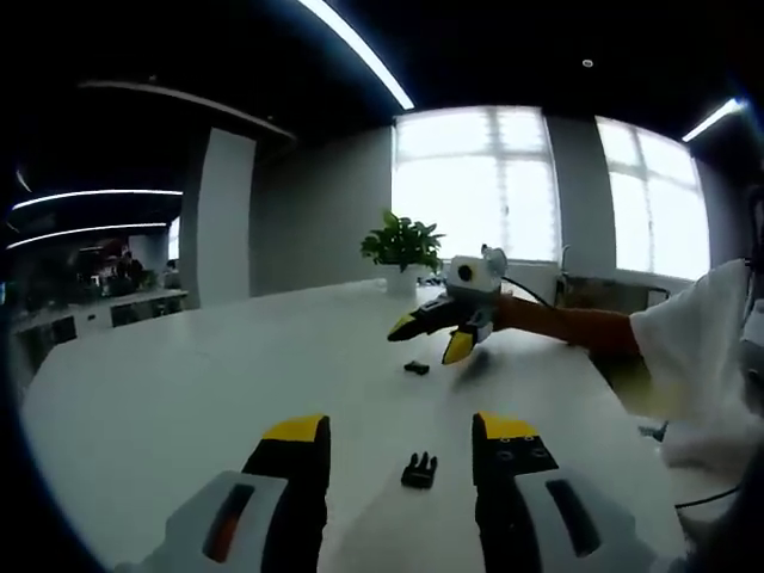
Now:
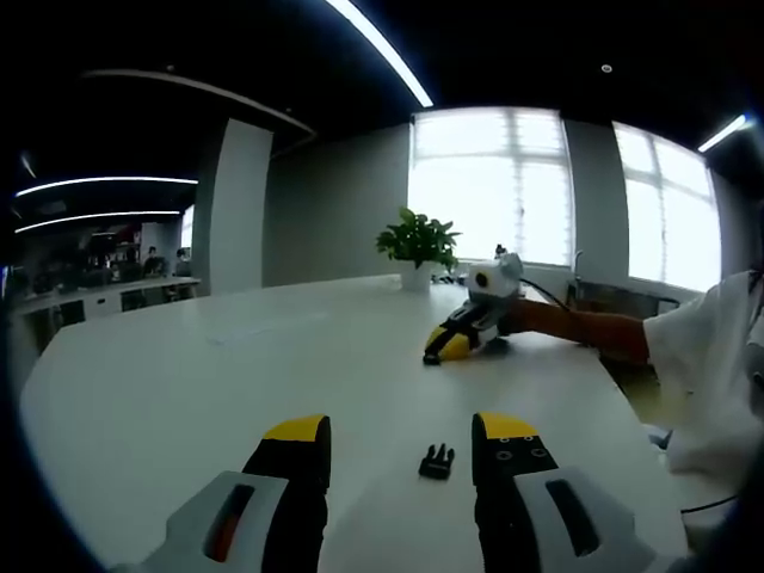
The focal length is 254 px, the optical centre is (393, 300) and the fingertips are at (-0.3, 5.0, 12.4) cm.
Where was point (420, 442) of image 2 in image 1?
[405, 449]
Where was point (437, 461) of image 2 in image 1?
[420, 470]
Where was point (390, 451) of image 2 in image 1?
[376, 458]
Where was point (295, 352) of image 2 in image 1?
[281, 362]
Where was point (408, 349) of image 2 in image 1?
[394, 353]
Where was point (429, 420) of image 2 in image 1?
[414, 425]
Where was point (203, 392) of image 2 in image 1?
[194, 404]
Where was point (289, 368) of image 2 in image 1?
[276, 377]
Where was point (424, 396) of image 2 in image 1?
[411, 401]
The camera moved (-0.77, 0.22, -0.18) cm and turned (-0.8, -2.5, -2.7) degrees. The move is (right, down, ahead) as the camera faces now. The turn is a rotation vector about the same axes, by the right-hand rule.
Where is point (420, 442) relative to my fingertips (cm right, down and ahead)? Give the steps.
Match in image 1: (405, 449)
Lens distortion: large, but it mostly cancels out here
With the camera's turn undone = (405, 449) rotated by (0.8, 2.5, 2.7) degrees = (409, 445)
Shift in x = 409 - 420 = -11 px
Pixels from centre = 409 - 393 = 16 px
Depth = (focal length · move right - pixels from centre · move ahead) / shift = (254 · (-0.77) - 16 · (-0.18)) / (-11) = (-195.58 - (-2.88)) / (-11) = -192.7 / (-11) = 17.5 cm
Right of the camera ≈ 2.1 cm
Down from the camera ≈ 11.1 cm
Offset = (right, down, depth) - fingertips = (2.1, 11.1, 17.5) - (-0.3, 5.0, 12.4) = (2.4, 6.1, 5.1) cm
Between the fingers? no
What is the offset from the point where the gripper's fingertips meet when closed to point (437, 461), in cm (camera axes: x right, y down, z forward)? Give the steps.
Match in image 1: (420, 470)
Lens distortion: too large to triangulate
Depth ≈ 13.9 cm
Right of the camera ≈ 2.8 cm
Down from the camera ≈ 10.4 cm
Offset = (right, down, depth) - fingertips = (2.8, 10.4, 13.9) - (-0.3, 5.0, 12.4) = (3.1, 5.4, 1.5) cm
Between the fingers? no
